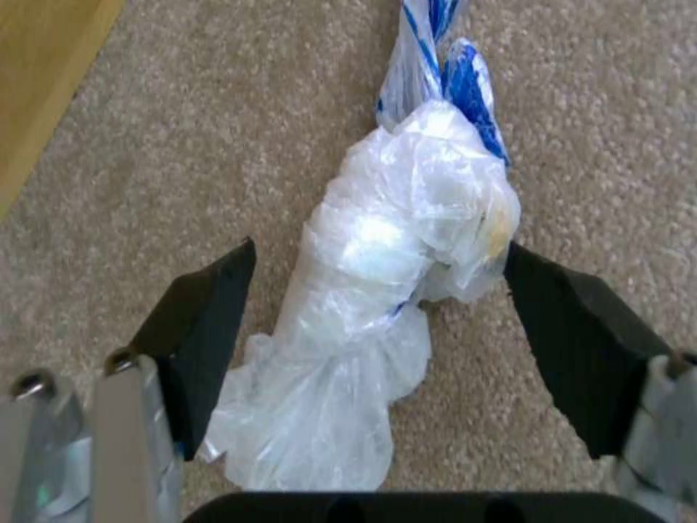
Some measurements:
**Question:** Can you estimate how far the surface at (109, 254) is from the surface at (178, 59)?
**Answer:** 9.5 cm.

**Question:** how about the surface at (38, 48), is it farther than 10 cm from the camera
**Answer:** Yep.

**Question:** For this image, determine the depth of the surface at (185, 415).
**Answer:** 8.1 cm.

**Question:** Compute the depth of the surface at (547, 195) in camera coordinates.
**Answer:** 15.7 cm.

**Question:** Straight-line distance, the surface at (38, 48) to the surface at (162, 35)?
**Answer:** 5.8 cm.

